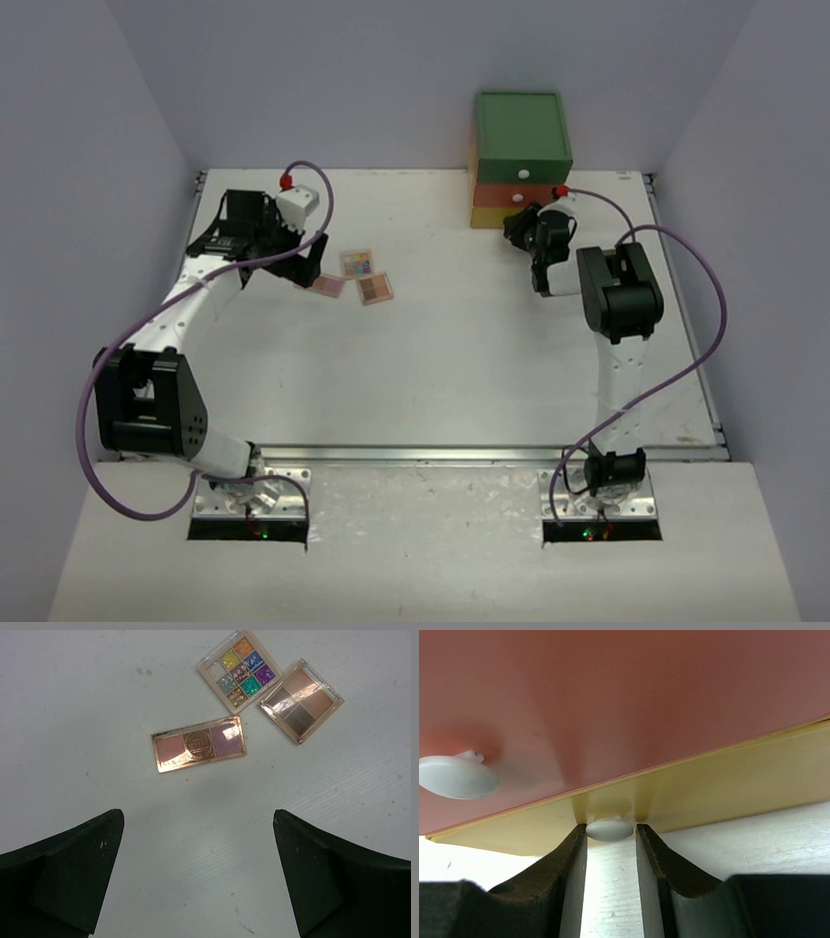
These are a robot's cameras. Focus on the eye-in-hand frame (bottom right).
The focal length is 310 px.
Depth reading at the yellow bottom drawer at (734, 776)? -> Looks like 4.1 inches.
Give me the depth of the surface at (719, 718). -> About 2.9 inches from the camera.
Depth reading at the orange drawer at (595, 691)? -> Close to 2.5 inches.
Is the separation between the surface at (475, 691) and the camera under 1.3 inches? -> No.
Camera-to-surface at (598, 819) range? -> 5.6 inches, roughly.
Please estimate how far the yellow bottom drawer at (734, 776) lies from the orange drawer at (595, 691). -> Looks like 2.5 inches.
Could you work out the distance between the surface at (719, 718) and the surface at (587, 937)? -> approx 5.8 inches
